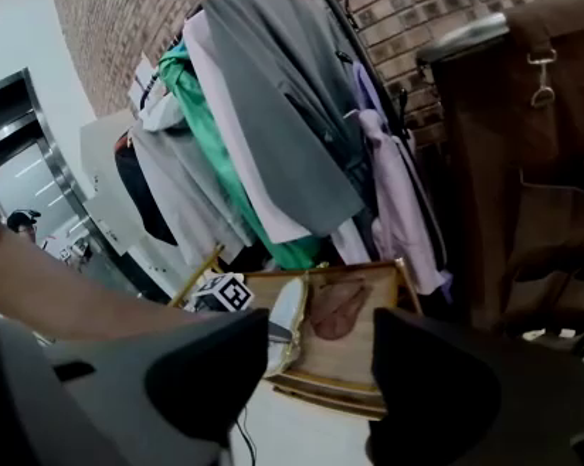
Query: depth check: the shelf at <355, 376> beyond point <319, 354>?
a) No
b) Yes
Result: a)
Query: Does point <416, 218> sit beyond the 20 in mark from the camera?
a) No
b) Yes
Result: a)
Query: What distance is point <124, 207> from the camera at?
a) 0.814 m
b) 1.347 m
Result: b)
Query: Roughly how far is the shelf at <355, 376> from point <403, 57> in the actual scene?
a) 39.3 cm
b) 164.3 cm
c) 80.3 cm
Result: c)
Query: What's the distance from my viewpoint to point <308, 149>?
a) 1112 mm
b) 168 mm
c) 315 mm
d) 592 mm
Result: c)
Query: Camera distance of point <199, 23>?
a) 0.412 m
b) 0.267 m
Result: b)
